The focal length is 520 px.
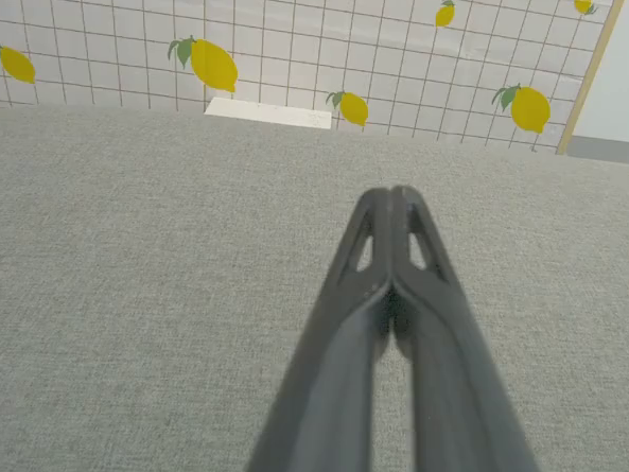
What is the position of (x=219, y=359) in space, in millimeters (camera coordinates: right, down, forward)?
(-42, 54, 245)

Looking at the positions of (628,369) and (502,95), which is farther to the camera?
(502,95)

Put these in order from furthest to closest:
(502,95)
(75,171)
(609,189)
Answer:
(502,95)
(609,189)
(75,171)

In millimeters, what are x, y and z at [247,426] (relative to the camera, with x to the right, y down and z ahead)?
(-26, 75, 221)

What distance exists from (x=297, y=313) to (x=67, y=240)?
0.450 feet

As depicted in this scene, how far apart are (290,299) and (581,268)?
0.599ft

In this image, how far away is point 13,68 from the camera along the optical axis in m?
0.948

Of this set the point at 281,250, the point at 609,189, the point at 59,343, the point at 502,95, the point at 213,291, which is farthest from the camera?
the point at 502,95

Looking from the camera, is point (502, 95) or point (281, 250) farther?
point (502, 95)

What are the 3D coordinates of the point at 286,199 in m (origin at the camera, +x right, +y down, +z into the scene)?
(-0.018, -0.025, 0.346)

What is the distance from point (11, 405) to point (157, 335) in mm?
60

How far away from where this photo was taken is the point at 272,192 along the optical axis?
0.351 metres

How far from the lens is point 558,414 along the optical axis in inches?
9.19

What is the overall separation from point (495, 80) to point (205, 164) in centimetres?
71.2

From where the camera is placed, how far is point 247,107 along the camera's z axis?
3.107ft

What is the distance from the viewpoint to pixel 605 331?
0.272 metres

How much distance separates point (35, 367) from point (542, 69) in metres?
0.915

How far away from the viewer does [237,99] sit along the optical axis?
37.80 inches

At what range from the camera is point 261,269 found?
29.1cm

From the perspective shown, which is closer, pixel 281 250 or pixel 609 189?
pixel 281 250

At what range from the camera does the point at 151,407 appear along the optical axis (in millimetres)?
226

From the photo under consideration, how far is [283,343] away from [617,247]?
238 millimetres

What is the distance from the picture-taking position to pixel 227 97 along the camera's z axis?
959 millimetres
